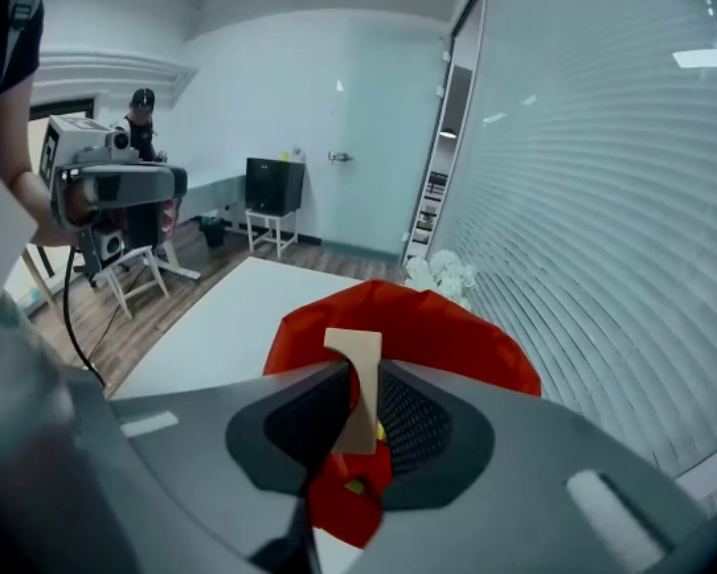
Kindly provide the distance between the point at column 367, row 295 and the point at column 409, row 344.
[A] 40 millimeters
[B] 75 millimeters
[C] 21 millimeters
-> B
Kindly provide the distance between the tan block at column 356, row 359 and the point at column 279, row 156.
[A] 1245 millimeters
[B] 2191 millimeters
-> B
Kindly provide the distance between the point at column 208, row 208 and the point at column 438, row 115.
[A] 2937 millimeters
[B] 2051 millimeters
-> B
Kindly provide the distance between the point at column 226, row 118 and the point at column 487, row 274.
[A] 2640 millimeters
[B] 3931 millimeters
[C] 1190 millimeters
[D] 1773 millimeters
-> A
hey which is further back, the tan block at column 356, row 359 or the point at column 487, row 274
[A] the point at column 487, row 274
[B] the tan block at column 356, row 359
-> A
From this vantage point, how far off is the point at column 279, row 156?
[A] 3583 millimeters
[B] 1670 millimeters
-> B
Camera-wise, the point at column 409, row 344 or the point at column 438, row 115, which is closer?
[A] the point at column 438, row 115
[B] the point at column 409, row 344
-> B
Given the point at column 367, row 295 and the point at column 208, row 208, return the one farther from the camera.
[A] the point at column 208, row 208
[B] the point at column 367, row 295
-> A
